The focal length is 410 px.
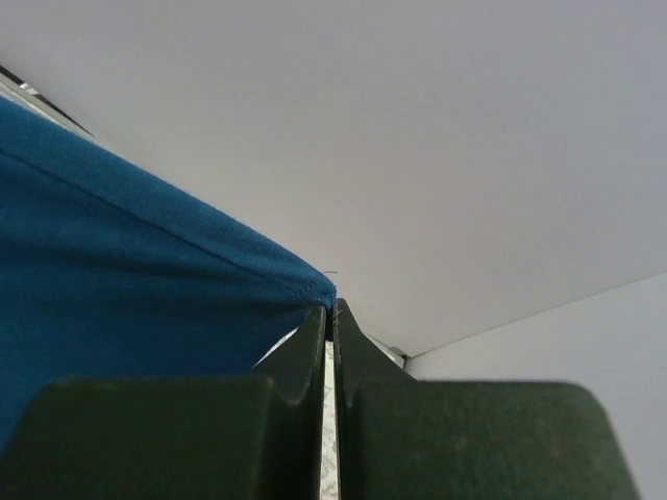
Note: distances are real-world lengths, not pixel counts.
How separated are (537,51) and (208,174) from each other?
441mm

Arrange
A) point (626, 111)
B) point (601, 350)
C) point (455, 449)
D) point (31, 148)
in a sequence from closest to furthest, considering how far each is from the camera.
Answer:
1. point (455, 449)
2. point (31, 148)
3. point (626, 111)
4. point (601, 350)

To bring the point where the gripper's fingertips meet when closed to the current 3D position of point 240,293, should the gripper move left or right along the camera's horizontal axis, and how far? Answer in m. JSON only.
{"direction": "left", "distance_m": 0.030}

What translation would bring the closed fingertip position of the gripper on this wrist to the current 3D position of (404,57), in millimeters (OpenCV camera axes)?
(70, -210, 245)

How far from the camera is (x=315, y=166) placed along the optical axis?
524 mm

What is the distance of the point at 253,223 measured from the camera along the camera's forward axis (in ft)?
2.112

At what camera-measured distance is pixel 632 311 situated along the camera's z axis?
1.520ft

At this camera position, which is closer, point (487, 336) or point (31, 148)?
point (31, 148)

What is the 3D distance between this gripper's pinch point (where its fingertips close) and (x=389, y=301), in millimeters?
530

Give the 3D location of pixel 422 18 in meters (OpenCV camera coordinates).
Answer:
(0.080, -0.213, 0.365)

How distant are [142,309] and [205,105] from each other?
44.3 cm

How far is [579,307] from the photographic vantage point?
0.523m

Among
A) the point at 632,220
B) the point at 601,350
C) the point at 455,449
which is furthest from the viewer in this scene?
the point at 601,350

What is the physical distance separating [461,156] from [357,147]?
0.388 feet

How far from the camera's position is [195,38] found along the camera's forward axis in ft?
1.487

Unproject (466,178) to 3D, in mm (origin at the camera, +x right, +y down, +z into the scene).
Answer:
(151, -86, 464)

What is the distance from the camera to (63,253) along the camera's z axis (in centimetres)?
12.7

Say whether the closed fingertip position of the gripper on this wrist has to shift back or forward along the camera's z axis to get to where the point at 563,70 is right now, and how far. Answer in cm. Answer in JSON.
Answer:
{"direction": "forward", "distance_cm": 21.0}

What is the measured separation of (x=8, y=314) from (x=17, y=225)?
0.031 m

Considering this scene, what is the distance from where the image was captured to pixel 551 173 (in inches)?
16.82

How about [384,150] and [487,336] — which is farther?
[487,336]

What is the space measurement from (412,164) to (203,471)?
472 mm

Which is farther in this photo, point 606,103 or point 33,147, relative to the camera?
point 606,103

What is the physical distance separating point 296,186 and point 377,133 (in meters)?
0.146

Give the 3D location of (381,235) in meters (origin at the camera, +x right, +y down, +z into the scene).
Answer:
(0.067, -0.026, 0.572)

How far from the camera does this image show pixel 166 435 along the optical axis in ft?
0.102

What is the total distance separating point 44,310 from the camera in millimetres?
132
